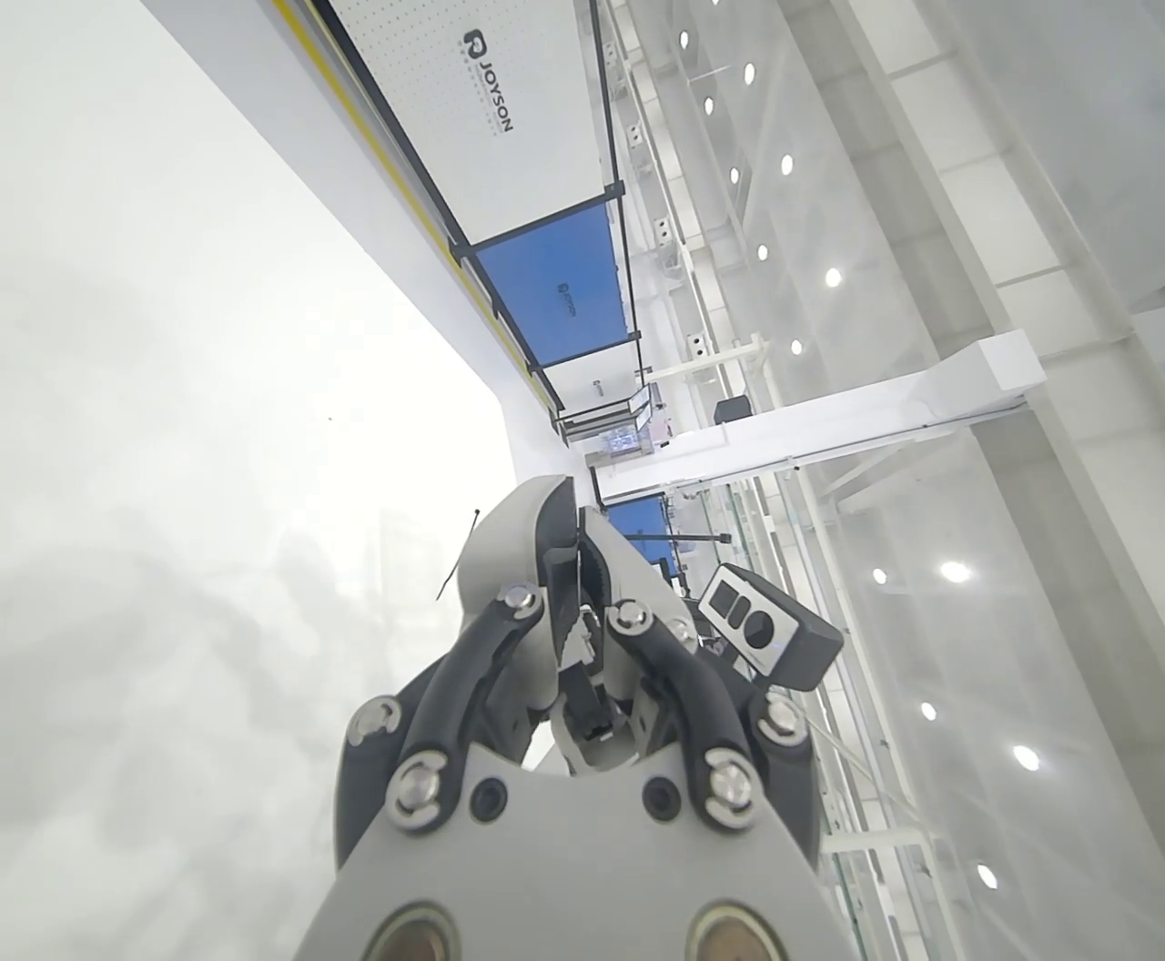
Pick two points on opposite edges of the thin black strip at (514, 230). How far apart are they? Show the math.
Actual size ≈ 98.6 cm
Opposite edges: (454, 255), (624, 187)
Size in the image = √((624 - 454)² + (255 - 187)²) = 183 px
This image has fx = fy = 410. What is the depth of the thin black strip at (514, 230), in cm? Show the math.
Distance = focal length · actual size / size in the image = 410 · 98.6 / 183 = 220.9 cm
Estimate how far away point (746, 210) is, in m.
4.46
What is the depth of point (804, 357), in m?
4.23
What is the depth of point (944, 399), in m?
2.44
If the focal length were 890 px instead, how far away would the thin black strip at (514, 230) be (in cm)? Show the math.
Distance = focal length · actual size / size in the image = 890 · 98.6 / 183 = 479.5 cm
